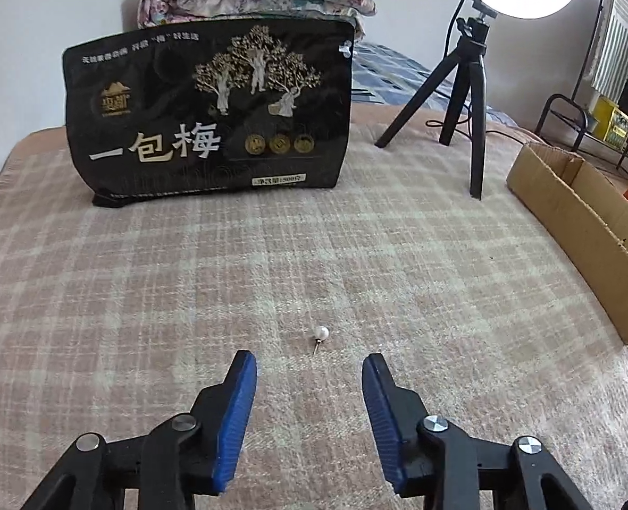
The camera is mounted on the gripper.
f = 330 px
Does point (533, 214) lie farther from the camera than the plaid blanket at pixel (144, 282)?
yes

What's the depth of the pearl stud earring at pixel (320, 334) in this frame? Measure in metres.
0.183 m

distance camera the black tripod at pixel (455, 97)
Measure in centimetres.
35.3 cm

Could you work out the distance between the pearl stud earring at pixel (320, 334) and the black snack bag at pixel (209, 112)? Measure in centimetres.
18.9 cm

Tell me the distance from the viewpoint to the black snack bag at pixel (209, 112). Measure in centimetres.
23.5 cm

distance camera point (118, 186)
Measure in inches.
9.6 in

